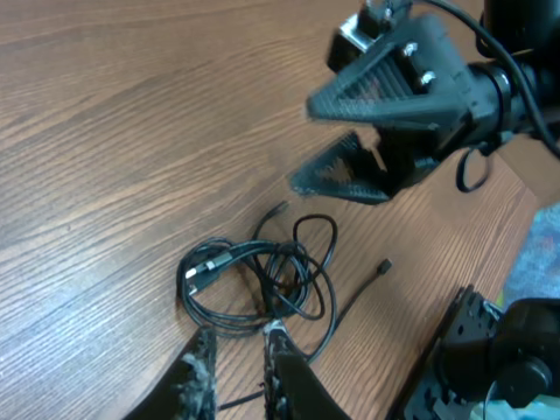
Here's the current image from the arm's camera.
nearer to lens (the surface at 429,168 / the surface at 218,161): surface at 429,168
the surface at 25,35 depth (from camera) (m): 0.410
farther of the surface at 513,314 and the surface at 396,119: surface at 513,314
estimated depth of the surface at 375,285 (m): 0.501
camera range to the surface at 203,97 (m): 0.503
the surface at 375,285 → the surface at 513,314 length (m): 0.154
